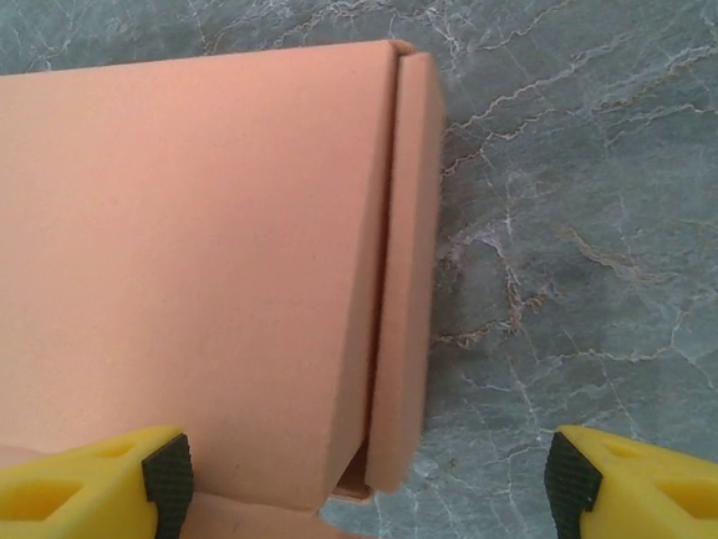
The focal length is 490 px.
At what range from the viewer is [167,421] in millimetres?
106

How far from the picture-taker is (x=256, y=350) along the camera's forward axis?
0.342ft

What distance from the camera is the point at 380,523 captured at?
0.492 ft

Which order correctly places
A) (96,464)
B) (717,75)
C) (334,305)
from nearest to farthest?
(96,464) → (334,305) → (717,75)

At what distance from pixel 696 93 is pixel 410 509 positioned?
0.141 metres

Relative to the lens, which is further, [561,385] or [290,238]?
[561,385]

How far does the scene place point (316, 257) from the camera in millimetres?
105

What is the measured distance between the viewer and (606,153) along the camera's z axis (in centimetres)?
13.2

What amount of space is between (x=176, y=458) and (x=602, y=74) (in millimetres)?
142

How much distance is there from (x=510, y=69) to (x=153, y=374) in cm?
12.7

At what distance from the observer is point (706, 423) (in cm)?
12.1

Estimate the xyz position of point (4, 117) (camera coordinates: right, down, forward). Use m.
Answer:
(-0.108, -0.046, 0.148)

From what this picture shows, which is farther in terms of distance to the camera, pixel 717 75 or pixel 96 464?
pixel 717 75

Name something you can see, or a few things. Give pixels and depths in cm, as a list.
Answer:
- box (187, 244): 11.6 cm

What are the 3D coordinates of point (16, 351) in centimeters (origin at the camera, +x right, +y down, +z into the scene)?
(-8.7, 2.1, 12.4)

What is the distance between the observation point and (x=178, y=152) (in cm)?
12.3

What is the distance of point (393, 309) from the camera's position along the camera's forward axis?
0.109 m
